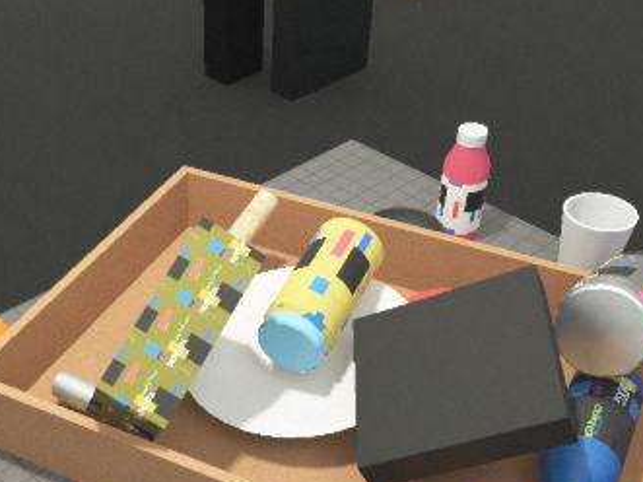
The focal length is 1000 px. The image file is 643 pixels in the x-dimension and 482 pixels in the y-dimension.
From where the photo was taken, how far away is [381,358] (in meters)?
0.861

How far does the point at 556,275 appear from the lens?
3.305 ft

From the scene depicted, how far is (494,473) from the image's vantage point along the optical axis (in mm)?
875

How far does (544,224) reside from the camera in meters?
2.866

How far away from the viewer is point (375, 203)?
1230mm

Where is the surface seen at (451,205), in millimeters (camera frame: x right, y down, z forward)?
(139, -38, 1138)

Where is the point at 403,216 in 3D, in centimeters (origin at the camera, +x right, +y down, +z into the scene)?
(9.0, -2.6, 117.4)

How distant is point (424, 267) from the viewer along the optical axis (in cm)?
106.4

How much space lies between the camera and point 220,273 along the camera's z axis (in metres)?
0.820

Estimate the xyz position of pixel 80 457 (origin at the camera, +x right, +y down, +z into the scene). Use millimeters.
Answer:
(-202, 181, 814)

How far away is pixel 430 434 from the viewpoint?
78.1 centimetres

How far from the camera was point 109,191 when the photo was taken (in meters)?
2.910
